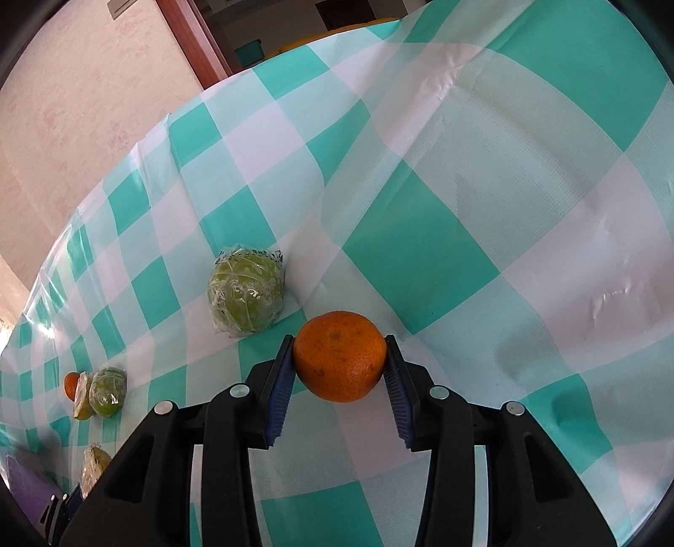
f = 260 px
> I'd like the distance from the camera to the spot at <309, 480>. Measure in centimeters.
roughly 10.0 centimetres
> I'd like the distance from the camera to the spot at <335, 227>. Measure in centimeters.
roughly 13.2 centimetres
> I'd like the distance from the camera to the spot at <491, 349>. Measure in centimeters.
roughly 9.1 centimetres
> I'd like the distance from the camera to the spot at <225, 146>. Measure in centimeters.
roughly 19.0 centimetres
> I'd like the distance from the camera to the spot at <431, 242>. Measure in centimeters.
roughly 9.3 centimetres
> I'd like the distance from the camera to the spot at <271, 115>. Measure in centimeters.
roughly 18.3 centimetres
